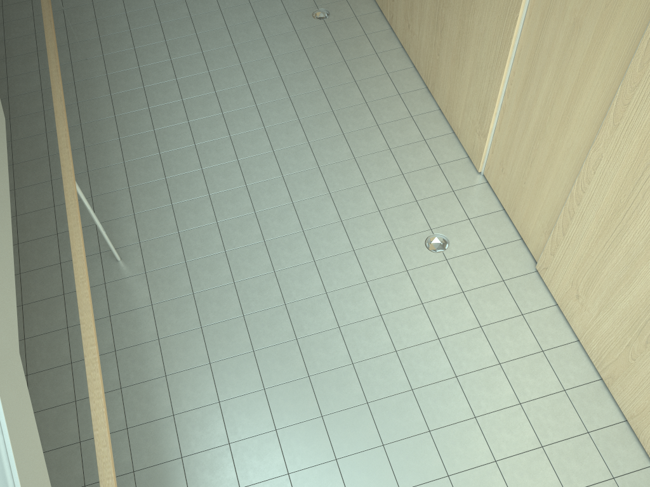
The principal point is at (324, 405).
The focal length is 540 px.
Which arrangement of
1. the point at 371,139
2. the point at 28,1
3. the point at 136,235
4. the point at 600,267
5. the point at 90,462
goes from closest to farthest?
the point at 600,267 → the point at 90,462 → the point at 136,235 → the point at 371,139 → the point at 28,1

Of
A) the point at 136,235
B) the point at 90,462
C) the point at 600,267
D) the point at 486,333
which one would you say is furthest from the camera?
the point at 136,235

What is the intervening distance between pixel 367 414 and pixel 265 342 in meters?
0.93

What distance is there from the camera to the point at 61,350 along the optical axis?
13.0ft

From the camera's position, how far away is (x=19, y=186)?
4.72m

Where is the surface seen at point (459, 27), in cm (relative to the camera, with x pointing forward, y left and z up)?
(414, -103, 290)

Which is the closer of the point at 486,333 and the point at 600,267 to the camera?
the point at 600,267

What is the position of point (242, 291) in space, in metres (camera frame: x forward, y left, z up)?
(4.12, 0.63, 0.87)

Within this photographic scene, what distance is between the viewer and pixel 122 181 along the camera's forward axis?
15.4 feet

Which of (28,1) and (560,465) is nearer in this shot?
(560,465)

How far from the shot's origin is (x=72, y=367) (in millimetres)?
3903

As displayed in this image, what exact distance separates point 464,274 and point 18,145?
420 centimetres

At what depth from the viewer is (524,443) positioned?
3.49 meters

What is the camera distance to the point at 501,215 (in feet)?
14.2

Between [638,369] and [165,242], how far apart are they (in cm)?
355

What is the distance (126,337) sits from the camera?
3.99 meters

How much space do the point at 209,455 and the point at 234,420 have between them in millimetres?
289

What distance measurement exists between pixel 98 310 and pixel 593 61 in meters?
3.59

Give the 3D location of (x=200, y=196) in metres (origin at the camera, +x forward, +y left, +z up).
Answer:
(4.56, 1.05, 1.76)

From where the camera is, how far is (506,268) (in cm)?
409

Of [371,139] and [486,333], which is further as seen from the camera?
[371,139]

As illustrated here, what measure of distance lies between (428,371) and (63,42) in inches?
207

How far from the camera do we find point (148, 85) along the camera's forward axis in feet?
17.1
